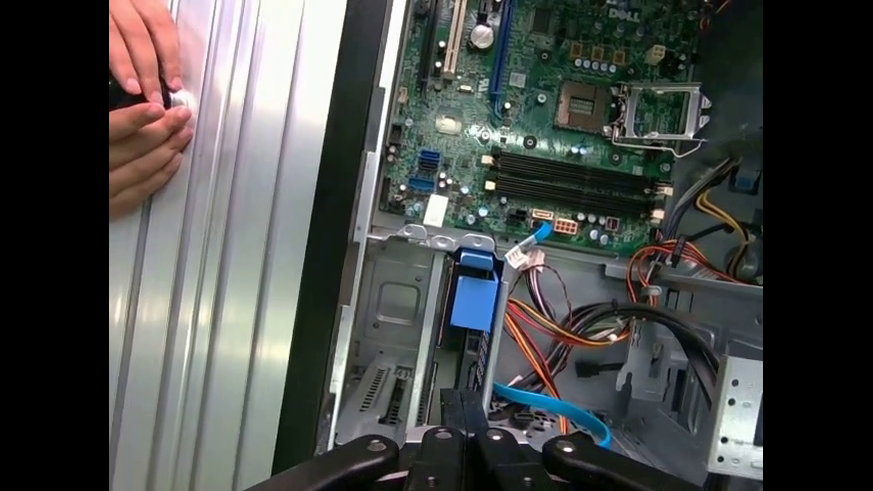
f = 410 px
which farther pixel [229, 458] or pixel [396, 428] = Pixel [229, 458]
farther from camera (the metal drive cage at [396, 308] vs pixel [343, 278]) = The metal drive cage at [396, 308]
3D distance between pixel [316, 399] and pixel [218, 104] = 30.3 centimetres
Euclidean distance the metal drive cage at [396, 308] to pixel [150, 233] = 23.8 centimetres
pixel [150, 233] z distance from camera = 36.9 centimetres
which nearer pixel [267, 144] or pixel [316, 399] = Pixel [316, 399]
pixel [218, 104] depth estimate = 36.7 centimetres
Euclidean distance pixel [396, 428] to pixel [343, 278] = 10.9 centimetres
